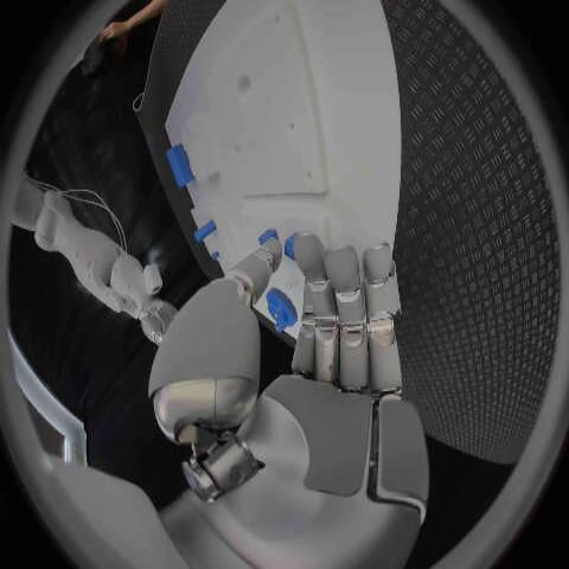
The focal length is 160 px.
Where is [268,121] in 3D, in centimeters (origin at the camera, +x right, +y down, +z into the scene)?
(-1.4, -10.2, 10.1)

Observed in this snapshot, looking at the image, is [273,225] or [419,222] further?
[273,225]

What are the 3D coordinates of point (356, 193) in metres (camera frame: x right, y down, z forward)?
(0.049, -0.051, 0.100)

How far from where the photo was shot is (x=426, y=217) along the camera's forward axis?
7.6cm

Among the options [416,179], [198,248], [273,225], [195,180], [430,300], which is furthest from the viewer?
[198,248]

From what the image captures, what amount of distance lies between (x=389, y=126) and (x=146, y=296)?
46.8 cm

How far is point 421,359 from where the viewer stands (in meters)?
0.129

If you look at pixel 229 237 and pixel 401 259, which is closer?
pixel 401 259

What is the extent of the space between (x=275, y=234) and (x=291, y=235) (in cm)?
1.8

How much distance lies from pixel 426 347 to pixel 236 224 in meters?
0.267

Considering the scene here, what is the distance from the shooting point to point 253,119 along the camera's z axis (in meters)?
0.107

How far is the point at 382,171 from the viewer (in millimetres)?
81

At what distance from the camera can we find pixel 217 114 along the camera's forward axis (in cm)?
12.7

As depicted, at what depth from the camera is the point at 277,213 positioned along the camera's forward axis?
0.517 ft

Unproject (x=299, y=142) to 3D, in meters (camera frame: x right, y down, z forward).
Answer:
(0.009, -0.081, 0.098)

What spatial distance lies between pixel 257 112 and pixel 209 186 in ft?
0.523

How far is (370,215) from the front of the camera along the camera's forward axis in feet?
0.333

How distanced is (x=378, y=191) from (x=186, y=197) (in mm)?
413

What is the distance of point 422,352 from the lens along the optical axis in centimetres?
12.4

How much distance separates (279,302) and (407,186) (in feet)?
0.636

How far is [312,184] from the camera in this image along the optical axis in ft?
0.360

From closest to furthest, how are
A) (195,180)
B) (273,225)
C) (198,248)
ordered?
1. (273,225)
2. (195,180)
3. (198,248)
